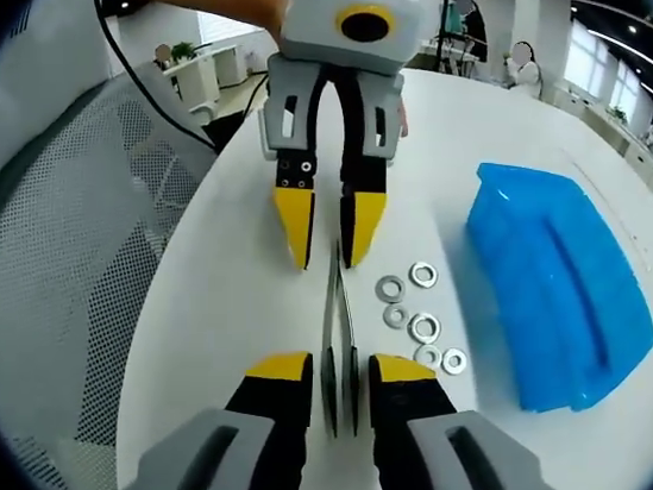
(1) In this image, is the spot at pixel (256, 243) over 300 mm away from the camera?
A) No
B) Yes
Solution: A
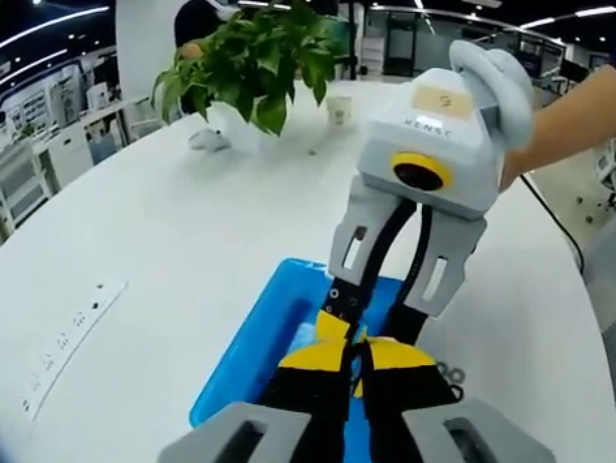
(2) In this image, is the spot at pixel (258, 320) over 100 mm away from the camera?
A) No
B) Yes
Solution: B
